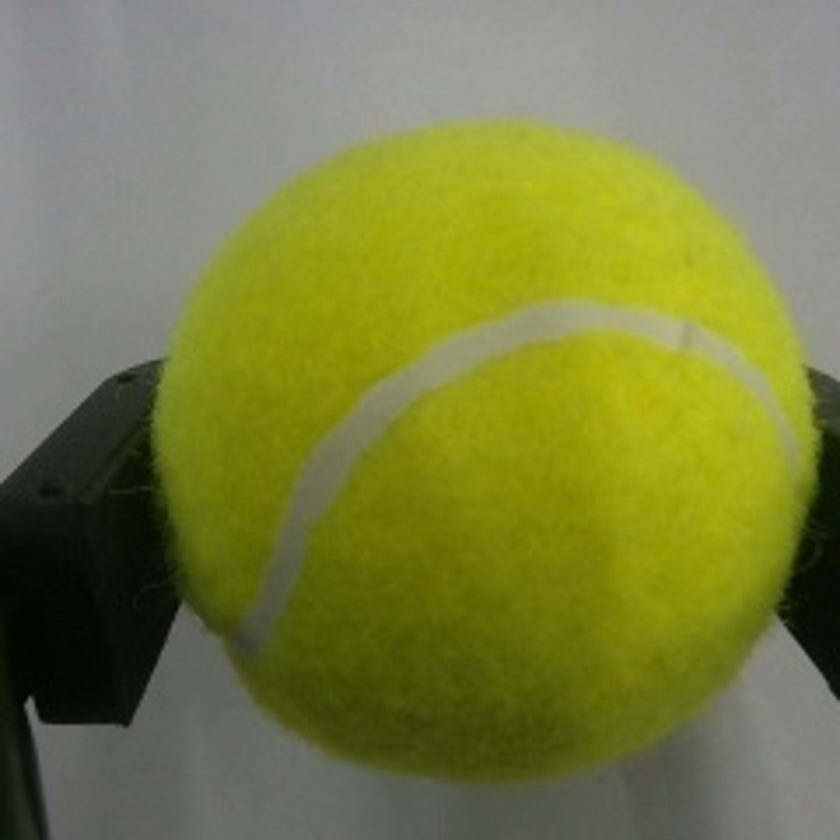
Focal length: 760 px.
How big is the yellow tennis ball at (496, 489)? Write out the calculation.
Actual size: about 6.1 cm
Opposite edges: (419, 130), (557, 770)
Size in pixels = sqrt((557 - 419)^2 + (770 - 130)^2) = 655 px
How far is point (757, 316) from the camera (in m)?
0.071
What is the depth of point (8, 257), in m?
0.128
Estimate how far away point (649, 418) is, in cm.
6.2
